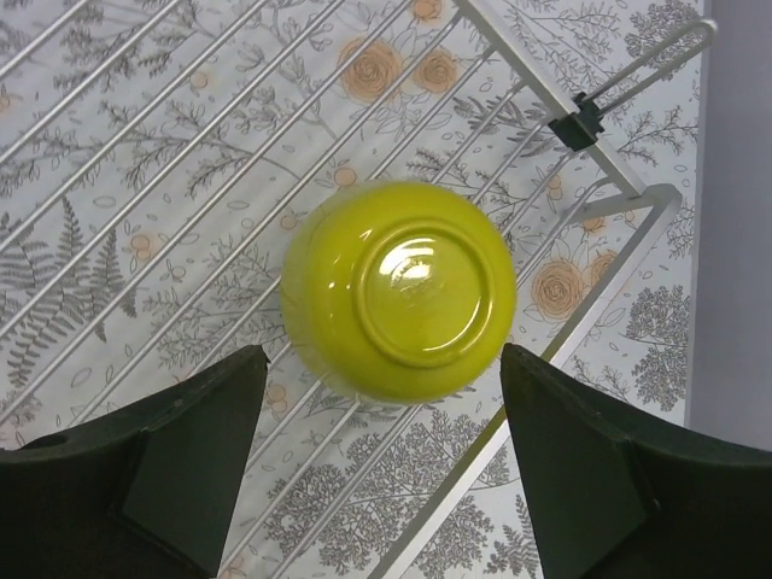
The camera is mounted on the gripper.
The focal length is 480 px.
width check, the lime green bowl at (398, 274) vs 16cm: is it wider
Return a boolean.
False
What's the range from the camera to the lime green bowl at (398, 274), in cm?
Roughly 18.3cm.
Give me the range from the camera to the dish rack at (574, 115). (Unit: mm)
Roughly 234mm.
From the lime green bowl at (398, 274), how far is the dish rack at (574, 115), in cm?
Roughly 13.1cm.
